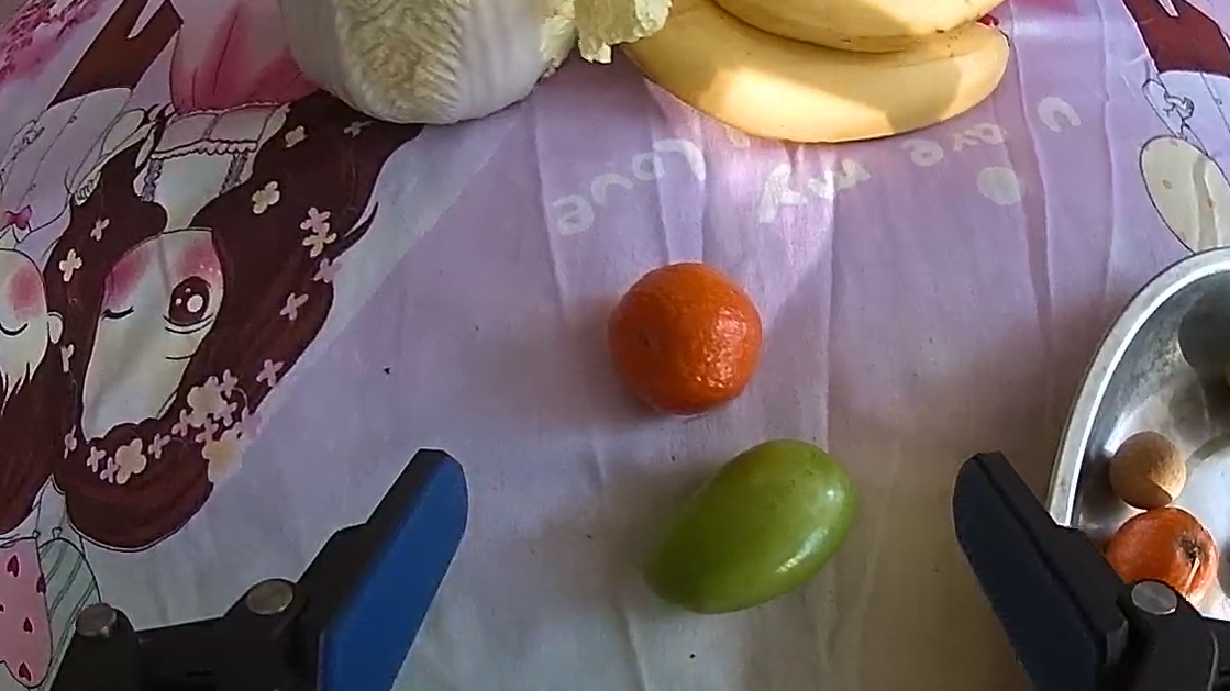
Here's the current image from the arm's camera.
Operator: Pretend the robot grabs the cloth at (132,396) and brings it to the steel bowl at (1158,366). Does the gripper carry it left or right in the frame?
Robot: Right.
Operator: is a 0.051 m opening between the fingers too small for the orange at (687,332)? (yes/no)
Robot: No.
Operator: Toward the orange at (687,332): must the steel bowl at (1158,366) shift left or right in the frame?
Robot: Left.
